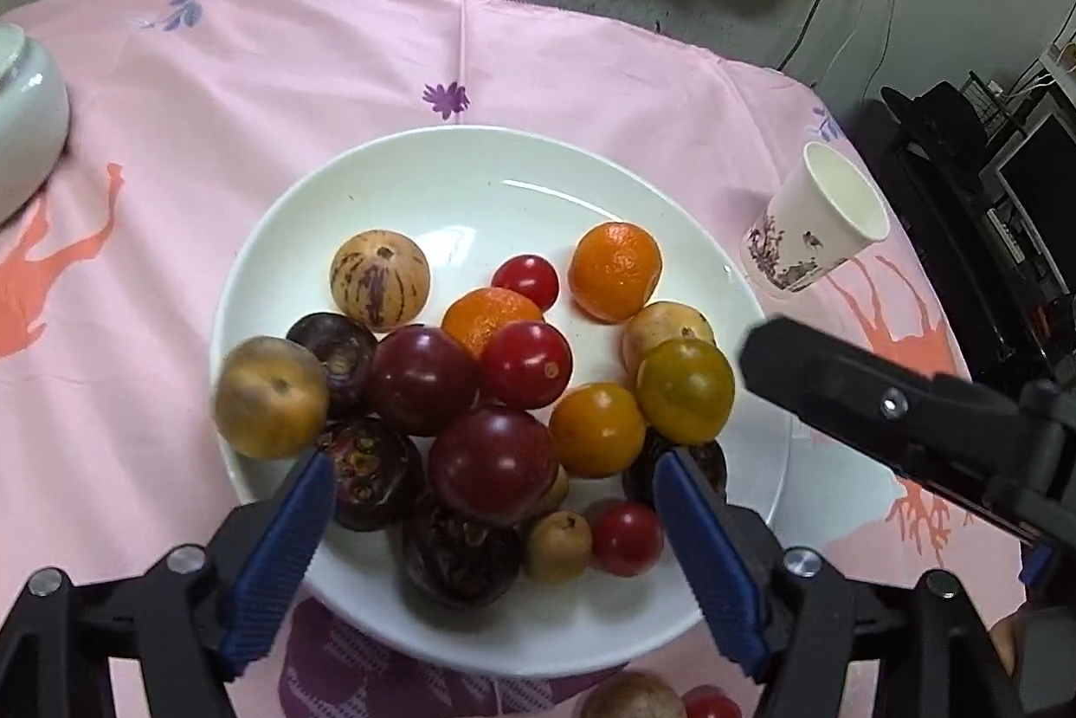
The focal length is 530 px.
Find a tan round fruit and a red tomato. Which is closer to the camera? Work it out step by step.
Tan round fruit: at (379, 274), depth: about 20.3 cm
Red tomato: at (528, 274), depth: about 23.4 cm
Compare the depths: 20.3 < 23.4
Closer: tan round fruit
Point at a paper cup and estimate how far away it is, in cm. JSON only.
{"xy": [827, 211], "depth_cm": 24.4}
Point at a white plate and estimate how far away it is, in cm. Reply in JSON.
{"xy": [480, 196], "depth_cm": 27.4}
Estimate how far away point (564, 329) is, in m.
0.254
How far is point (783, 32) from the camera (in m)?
0.871
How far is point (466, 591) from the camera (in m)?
0.158
